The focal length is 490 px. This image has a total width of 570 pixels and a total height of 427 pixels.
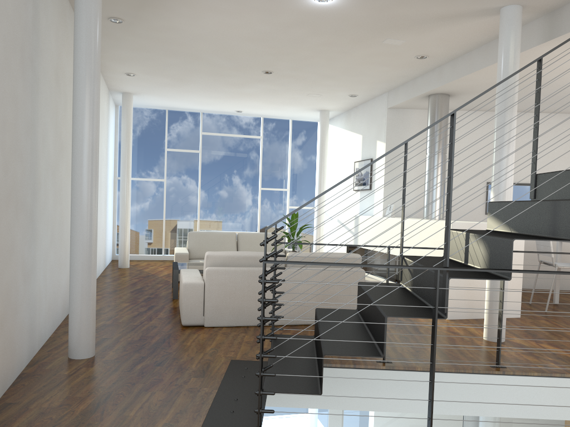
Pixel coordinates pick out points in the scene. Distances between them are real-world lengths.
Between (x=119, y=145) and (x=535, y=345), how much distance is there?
6.42 m

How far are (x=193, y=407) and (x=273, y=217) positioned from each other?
624 cm

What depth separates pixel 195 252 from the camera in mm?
6260

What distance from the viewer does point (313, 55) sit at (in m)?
4.80

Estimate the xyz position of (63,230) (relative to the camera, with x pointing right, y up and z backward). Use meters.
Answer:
(-1.66, -0.03, -3.70)

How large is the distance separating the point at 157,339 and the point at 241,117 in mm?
5509

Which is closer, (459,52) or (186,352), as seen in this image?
(186,352)

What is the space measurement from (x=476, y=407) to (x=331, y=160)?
5.61m

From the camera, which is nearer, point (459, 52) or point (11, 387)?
point (11, 387)

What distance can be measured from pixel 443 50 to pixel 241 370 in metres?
3.42

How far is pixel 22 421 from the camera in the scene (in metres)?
2.04

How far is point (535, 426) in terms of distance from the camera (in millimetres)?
3780

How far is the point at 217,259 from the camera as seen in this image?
376 centimetres

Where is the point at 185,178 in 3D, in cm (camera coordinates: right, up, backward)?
(-161, 77, -801)

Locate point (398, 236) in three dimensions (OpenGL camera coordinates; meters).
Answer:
(1.19, -0.11, -5.14)

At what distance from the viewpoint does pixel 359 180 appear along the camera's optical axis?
6.91m

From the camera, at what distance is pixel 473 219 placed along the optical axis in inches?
244

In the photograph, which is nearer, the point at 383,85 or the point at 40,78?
the point at 40,78

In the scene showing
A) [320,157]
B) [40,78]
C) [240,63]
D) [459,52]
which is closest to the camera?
[40,78]

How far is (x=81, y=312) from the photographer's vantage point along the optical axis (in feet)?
9.35

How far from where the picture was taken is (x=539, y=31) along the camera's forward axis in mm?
3689

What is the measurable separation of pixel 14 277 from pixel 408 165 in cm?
483

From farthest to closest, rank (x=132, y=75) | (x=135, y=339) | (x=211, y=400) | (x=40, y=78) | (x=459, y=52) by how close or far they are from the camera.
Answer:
(x=132, y=75)
(x=459, y=52)
(x=135, y=339)
(x=40, y=78)
(x=211, y=400)
